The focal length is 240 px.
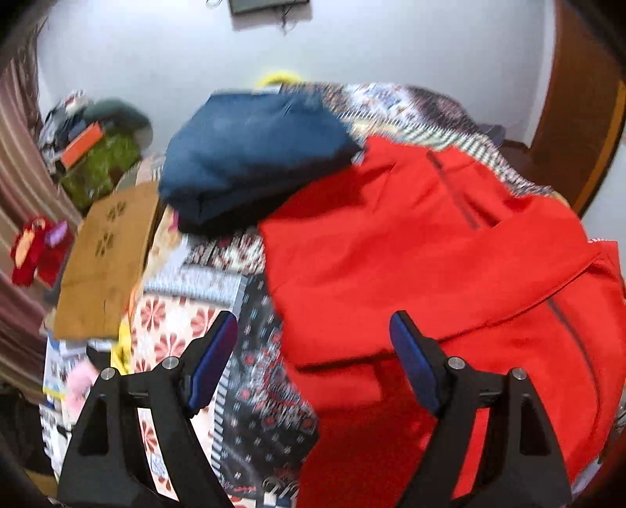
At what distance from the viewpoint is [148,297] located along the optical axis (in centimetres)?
23.8

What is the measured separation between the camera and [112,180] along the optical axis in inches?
29.85

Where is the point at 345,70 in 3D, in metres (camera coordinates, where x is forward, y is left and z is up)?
(1.050, -0.176, 1.016)

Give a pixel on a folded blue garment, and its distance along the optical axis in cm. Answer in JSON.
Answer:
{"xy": [250, 149], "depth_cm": 23.0}

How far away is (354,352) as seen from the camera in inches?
6.62

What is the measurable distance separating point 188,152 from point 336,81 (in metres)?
1.254

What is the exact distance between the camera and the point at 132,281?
0.404 metres

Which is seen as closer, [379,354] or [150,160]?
[379,354]

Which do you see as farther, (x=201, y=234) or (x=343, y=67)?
(x=343, y=67)

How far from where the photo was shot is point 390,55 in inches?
37.95

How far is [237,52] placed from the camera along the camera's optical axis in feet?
2.913

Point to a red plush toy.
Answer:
[35, 250]

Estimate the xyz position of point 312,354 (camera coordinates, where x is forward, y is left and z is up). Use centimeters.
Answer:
(17.5, 0.2, -7.9)

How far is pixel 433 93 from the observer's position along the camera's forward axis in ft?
1.924

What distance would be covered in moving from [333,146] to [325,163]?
22 mm

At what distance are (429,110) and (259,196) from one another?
1.918 feet

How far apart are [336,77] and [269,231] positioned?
1.258m

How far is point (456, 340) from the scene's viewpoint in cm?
16.3

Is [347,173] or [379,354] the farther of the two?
[347,173]
